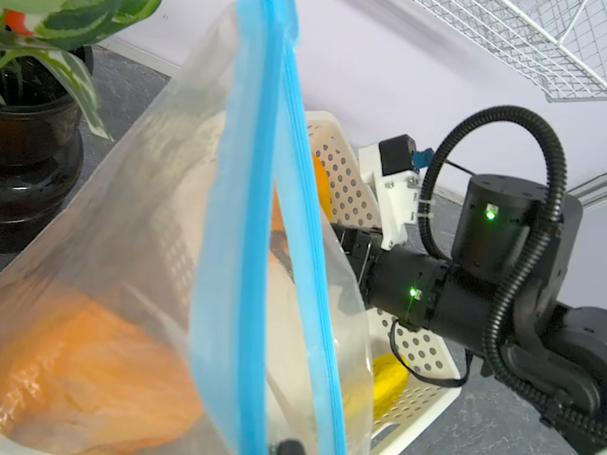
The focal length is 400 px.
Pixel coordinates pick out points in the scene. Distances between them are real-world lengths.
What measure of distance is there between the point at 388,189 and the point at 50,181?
0.277 meters

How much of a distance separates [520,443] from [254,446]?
68.1 cm

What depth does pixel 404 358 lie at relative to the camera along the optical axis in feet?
1.294

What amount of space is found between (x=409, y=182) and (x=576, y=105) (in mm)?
429

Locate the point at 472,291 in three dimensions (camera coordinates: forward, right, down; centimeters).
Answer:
(28.5, 11.3, 4.1)

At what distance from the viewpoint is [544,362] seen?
250 millimetres

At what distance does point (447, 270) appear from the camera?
0.301 metres

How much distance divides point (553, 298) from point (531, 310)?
30 mm

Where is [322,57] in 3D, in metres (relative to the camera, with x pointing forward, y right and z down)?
(0.542, 0.023, -0.209)

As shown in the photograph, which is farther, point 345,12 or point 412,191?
point 345,12

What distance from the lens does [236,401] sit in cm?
6.6

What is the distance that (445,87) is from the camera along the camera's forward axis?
23.67 inches

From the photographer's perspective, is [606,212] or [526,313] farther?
[606,212]

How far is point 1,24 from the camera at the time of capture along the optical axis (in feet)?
0.482

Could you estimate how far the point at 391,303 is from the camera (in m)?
0.318

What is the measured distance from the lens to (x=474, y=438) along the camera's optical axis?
1.845 ft

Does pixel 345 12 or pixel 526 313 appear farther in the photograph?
pixel 345 12

